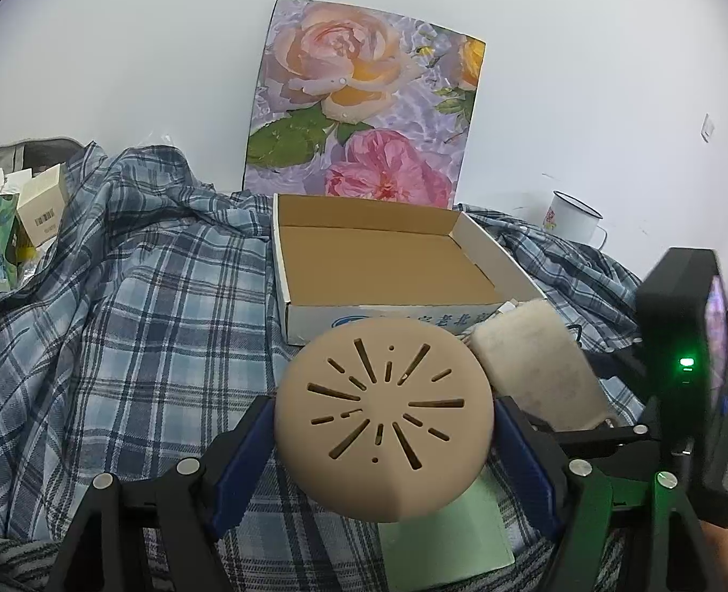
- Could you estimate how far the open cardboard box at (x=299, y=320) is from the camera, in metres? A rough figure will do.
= 0.21
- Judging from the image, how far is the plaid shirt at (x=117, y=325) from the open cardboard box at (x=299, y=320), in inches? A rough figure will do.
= 6
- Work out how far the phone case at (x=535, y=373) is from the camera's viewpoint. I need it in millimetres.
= 184
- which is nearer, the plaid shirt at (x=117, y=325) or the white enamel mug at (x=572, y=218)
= plaid shirt
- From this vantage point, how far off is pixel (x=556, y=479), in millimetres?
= 62
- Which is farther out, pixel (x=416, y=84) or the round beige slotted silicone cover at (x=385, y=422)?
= pixel (x=416, y=84)
